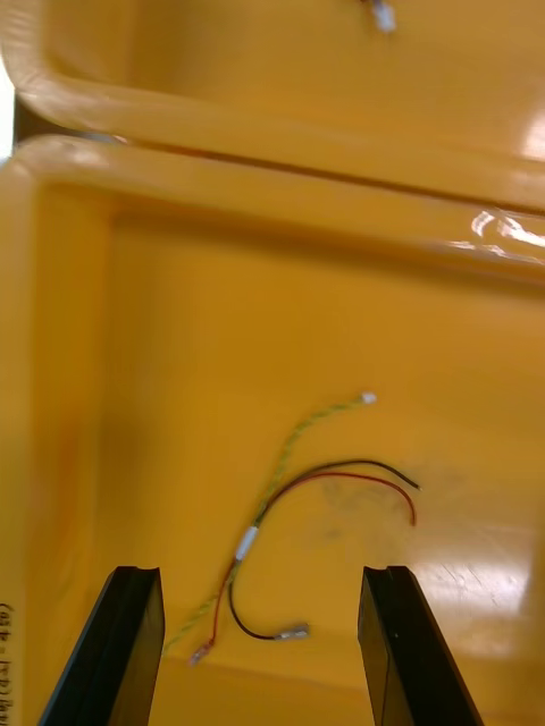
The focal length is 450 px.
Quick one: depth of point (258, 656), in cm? approximately 27.8 centimeters
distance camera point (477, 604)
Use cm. approximately 26.4 centimeters
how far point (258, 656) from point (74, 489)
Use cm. approximately 15.8 centimeters
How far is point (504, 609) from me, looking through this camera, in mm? approximately 264 millimeters
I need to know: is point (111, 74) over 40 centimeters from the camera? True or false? false
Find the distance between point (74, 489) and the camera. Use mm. approximately 235 millimeters
